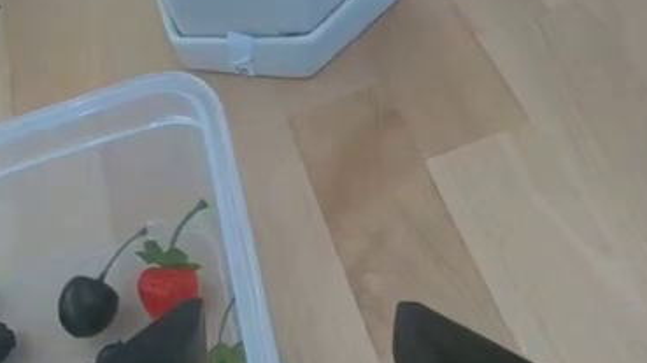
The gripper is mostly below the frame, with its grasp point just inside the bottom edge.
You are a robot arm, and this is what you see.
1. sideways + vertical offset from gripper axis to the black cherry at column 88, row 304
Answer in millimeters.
The gripper should go 72 millimeters left and 43 millimeters down.
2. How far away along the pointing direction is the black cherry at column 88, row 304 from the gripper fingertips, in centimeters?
10.5 centimeters forward.
